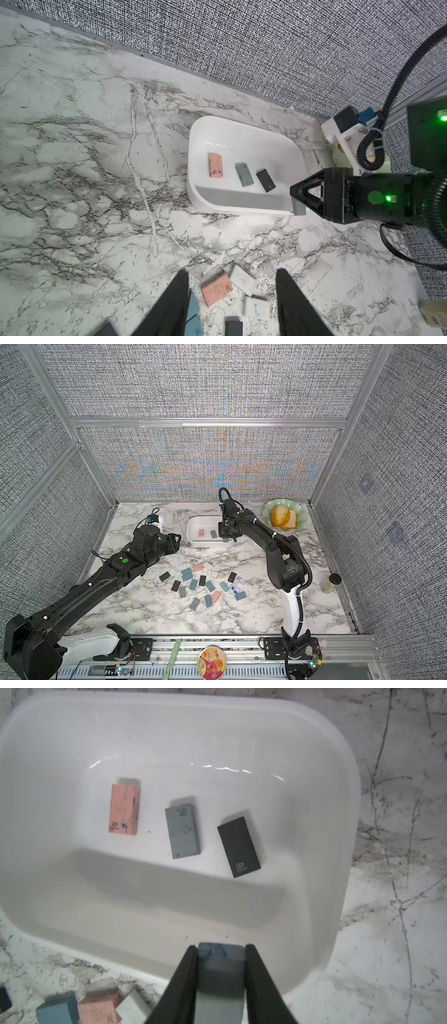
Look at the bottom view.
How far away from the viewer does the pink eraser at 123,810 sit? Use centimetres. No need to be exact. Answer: Around 18 centimetres.
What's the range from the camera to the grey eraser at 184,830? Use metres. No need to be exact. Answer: Roughly 0.17 metres.
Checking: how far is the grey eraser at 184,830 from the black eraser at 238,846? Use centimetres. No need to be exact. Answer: Roughly 5 centimetres.
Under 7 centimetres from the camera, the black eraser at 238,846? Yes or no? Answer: no
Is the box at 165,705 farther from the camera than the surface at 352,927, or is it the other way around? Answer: The surface at 352,927, I'd say.
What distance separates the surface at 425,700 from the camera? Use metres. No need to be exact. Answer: I'd say 0.14 metres.
